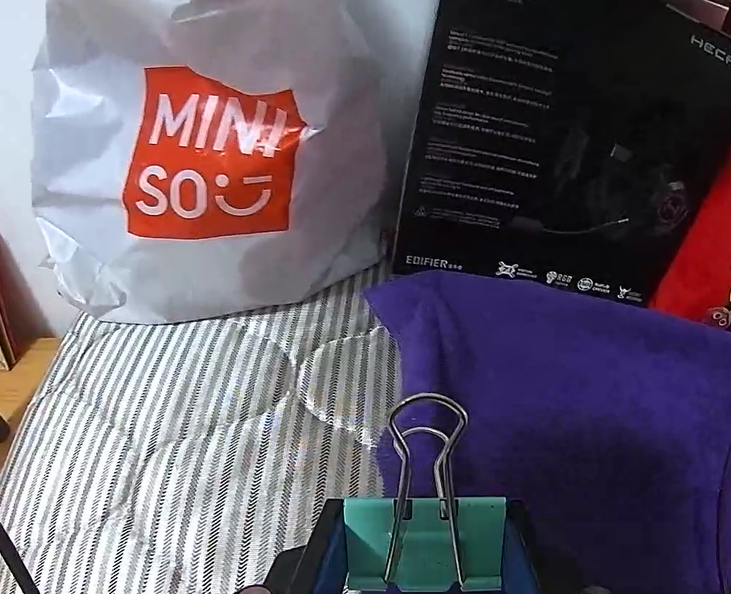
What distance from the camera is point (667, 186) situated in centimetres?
24.8

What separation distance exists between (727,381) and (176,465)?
378 millimetres

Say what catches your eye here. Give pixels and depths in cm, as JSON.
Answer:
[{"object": "purple towel", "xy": [586, 418], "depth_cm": 23.0}, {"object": "teal binder clip", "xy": [423, 545], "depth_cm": 9.5}, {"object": "black headset box", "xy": [568, 125], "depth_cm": 23.8}, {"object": "white Miniso bag", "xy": [196, 131], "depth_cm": 18.4}]

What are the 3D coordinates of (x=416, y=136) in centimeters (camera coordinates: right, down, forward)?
(2.8, -9.7, 25.7)

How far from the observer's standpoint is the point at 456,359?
24.1 centimetres

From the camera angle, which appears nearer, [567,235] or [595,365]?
[595,365]

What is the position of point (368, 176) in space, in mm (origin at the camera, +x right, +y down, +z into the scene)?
(0, -72, 261)

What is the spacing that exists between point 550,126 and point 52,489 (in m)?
0.35

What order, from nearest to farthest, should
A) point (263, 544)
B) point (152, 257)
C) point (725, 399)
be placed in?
point (263, 544), point (152, 257), point (725, 399)

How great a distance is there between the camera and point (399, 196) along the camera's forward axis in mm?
303

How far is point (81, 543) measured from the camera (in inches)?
6.49

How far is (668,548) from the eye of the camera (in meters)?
0.17

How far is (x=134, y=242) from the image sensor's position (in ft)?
0.71

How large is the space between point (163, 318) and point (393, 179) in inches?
6.82

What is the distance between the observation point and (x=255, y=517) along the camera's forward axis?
0.609ft

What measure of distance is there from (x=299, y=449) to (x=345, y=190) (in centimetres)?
14.1

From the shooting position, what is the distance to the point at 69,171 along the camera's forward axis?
0.677 feet
